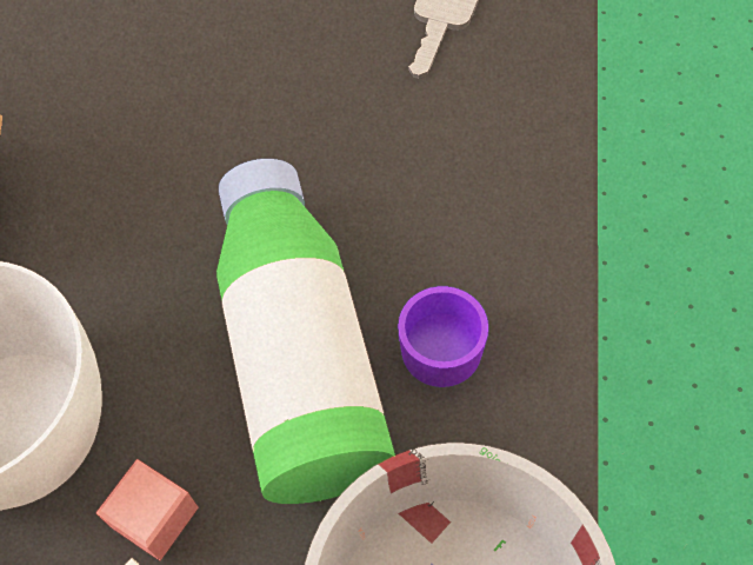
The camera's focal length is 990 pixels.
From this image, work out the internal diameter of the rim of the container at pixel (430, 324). 27 mm
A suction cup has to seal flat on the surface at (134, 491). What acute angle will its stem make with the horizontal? 90°
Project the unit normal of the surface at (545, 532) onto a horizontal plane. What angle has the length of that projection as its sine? 79°
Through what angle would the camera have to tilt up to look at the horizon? 62°
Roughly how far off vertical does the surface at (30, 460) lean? 1°
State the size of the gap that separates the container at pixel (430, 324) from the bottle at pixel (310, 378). 13 mm
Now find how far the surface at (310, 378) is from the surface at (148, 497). 66 mm
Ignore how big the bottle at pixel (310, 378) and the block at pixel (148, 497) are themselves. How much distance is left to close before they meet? 24 mm
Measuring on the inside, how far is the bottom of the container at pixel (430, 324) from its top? 16 mm
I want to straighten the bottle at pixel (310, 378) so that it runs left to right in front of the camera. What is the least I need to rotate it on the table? 75°
